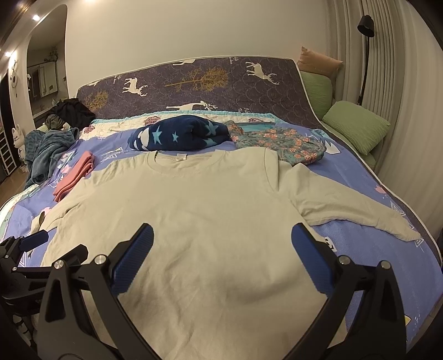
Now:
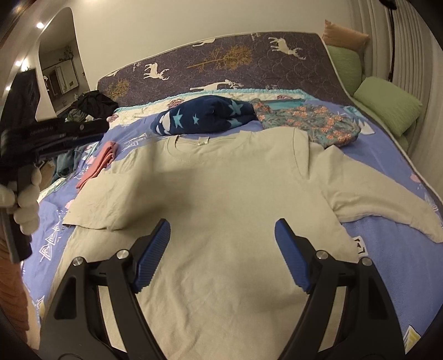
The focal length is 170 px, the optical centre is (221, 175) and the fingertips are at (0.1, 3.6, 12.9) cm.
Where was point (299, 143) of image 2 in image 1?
[269, 161]
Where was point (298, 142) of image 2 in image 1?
[269, 160]
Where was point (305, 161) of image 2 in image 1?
[275, 176]
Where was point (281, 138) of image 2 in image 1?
[253, 156]
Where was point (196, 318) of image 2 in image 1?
[187, 314]
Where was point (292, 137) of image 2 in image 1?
[263, 156]
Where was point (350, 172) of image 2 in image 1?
[316, 185]
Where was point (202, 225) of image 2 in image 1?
[185, 229]
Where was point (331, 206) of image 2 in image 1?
[300, 212]
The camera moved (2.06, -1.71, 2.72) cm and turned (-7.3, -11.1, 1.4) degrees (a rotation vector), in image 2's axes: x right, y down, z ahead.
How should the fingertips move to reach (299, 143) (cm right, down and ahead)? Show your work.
Match in image 1: (269, 161)
Lens distortion: small
Without the rotation = (269, 161) rotated by (7.3, 11.1, -1.4) degrees = (308, 135)
Parallax in x = 308 - 299 = 9 px, too small to triangulate
Depth by eye: about 28.0 cm
Right of the camera: about 14.0 cm
Down from the camera: about -5.8 cm
Offset = (right, down, depth) - fingertips = (14.0, -5.8, 28.0) - (0.1, 3.6, 12.9) = (13.9, -9.4, 15.1) cm
Is that point where the fingertips would close? no
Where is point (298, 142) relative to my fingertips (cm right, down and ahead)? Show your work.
Match in image 1: (269, 160)
Lens distortion: too large to triangulate
Depth by eye: about 28.3 cm
Right of the camera: about 13.9 cm
Down from the camera: about -6.0 cm
Offset = (right, down, depth) - fingertips = (13.9, -6.0, 28.3) - (0.1, 3.6, 12.9) = (13.8, -9.6, 15.4) cm
Is that point where the fingertips would close? no
